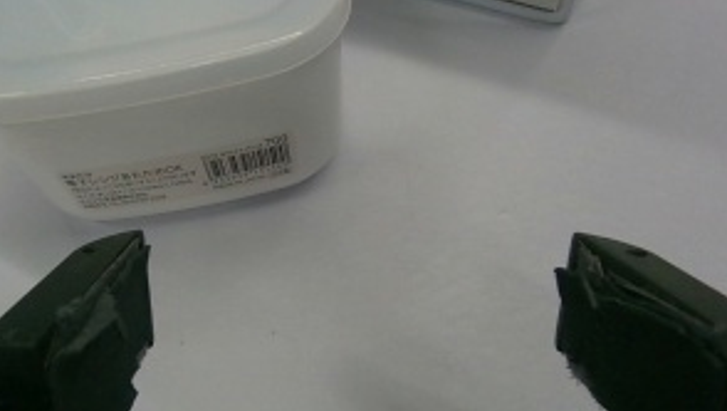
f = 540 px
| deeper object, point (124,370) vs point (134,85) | Point (134,85) |
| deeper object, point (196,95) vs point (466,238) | Point (466,238) |
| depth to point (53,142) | 14 cm |
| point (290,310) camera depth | 16 cm |
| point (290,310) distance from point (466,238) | 6 cm |
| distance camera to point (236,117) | 15 cm |
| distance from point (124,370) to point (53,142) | 10 cm |
